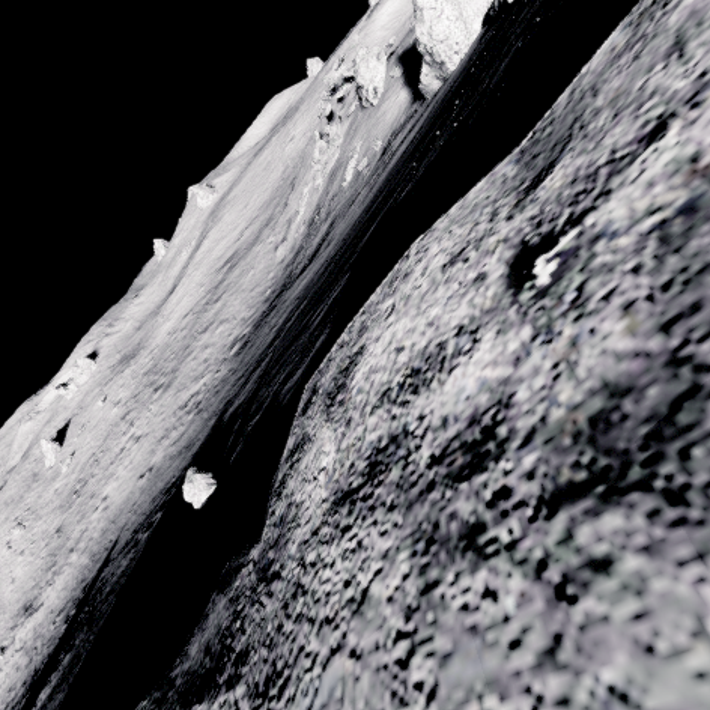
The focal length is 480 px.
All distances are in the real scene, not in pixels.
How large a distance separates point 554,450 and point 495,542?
24 centimetres

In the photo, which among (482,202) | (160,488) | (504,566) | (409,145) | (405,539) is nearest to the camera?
(504,566)

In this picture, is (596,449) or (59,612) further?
(59,612)

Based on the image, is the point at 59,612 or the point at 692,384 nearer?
the point at 692,384

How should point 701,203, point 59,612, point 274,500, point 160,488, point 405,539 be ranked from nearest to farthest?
point 701,203 < point 405,539 < point 274,500 < point 160,488 < point 59,612

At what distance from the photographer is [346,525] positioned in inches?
63.0

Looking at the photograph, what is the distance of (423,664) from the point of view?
1.00 meters

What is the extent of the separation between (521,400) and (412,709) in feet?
2.46

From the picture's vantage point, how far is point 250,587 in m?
2.08

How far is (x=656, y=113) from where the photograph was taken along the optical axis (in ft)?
4.64

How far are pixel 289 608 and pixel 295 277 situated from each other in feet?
77.2

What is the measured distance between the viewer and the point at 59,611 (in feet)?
75.5

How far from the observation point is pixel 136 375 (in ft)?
150

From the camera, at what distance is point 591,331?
1.17 meters

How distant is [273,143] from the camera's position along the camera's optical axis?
55734 mm

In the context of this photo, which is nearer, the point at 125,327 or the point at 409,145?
the point at 409,145

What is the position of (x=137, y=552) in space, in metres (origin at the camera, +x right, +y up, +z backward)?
(-6.92, -6.29, -14.19)

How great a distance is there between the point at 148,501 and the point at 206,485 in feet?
50.4

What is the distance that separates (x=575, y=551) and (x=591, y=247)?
80 cm

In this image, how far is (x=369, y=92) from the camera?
78.6 ft

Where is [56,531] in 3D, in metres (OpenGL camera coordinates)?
(-25.93, -15.32, -38.28)

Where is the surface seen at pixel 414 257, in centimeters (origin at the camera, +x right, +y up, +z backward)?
(26, 43, -228)

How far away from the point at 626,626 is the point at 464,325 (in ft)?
3.35
